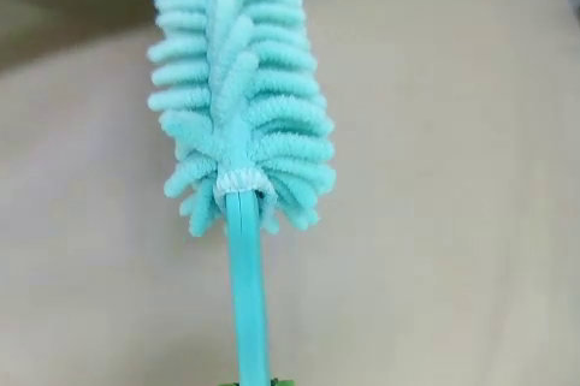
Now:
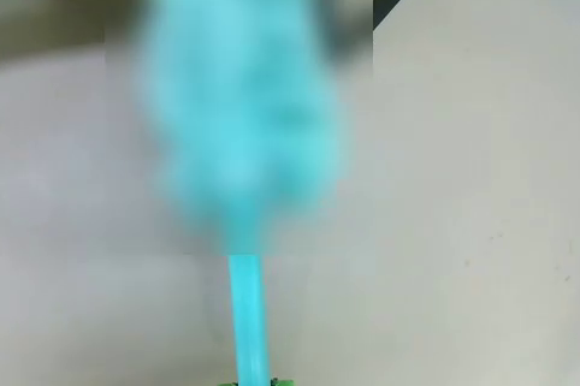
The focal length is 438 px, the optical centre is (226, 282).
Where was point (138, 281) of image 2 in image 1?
[172, 197]
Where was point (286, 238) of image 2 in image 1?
hidden
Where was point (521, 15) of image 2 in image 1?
out of view
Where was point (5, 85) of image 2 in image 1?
[40, 75]
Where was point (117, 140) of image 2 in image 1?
[137, 99]
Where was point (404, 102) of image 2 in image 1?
[339, 40]
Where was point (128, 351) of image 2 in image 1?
[172, 252]
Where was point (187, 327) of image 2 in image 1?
[214, 224]
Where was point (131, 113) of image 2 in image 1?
[144, 79]
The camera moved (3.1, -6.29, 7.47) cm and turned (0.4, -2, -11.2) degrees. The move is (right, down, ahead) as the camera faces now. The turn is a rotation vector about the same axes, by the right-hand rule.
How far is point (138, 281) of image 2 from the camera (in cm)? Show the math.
Match in image 1: (172, 197)
Lens distortion: small
Without the rotation = (172, 197) rotated by (-0.4, 2, 11.2) degrees = (205, 193)
Parallax in y = 193 - 281 = -88 px
Pixels from centre = 193 - 282 = -89 px
Depth = (focal length * move down - pixels from centre * move ahead) / parallax = (438 * (-6.29) - (-89) * 7.47) / (-88) = (-2755.02 - (-664.83)) / (-88) = -2090.19 / (-88) = 23.8 cm
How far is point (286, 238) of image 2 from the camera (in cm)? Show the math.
Match in image 1: hidden, so can't triangulate
Estimated depth: about 23.2 cm
